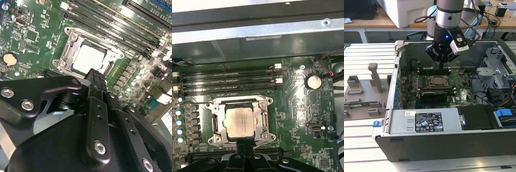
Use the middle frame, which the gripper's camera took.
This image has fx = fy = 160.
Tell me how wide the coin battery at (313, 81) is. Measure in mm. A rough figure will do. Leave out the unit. 24
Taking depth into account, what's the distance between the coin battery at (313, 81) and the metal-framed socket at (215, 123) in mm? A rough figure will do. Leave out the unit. 159
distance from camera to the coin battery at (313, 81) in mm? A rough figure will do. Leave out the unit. 235
